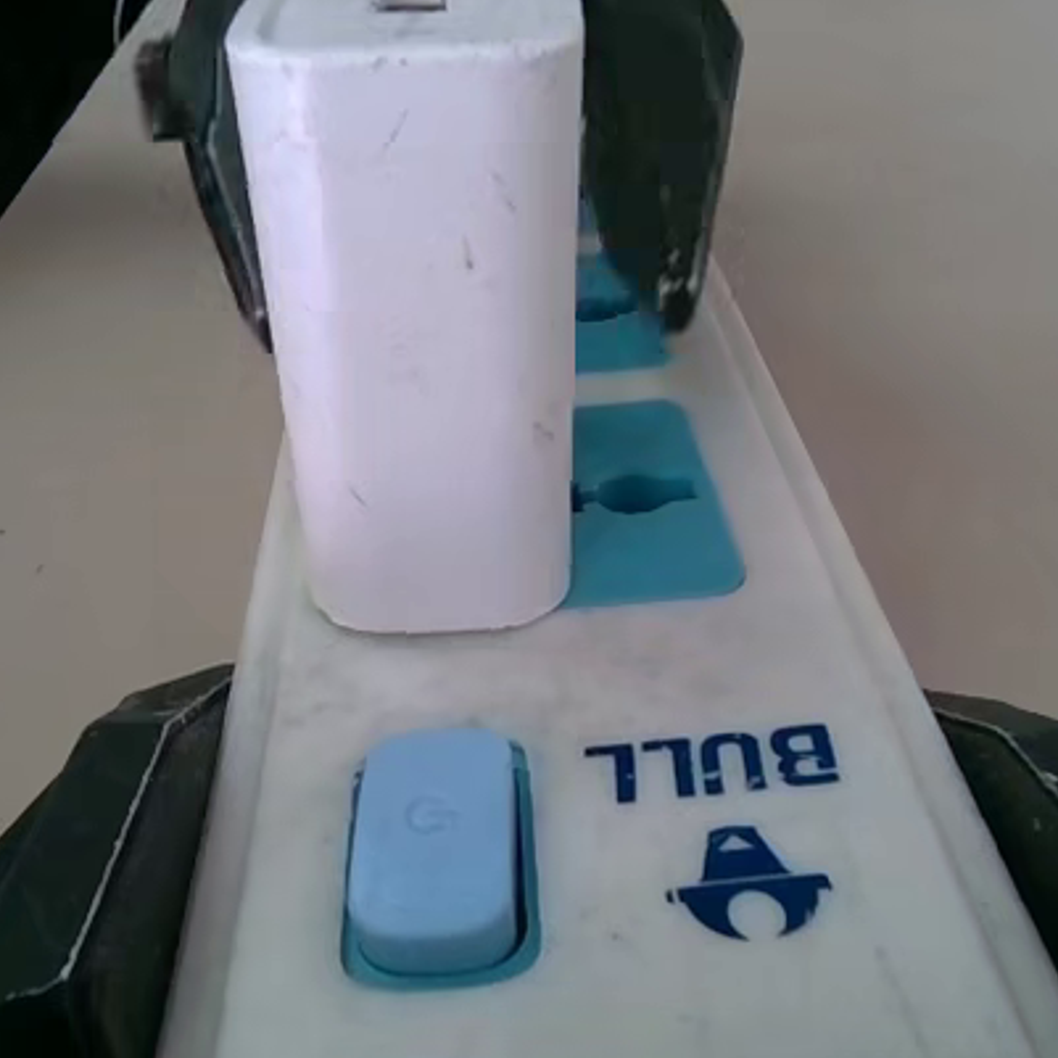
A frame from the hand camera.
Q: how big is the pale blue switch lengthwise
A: 0.7 inches
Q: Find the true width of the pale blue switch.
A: 0.4 inches
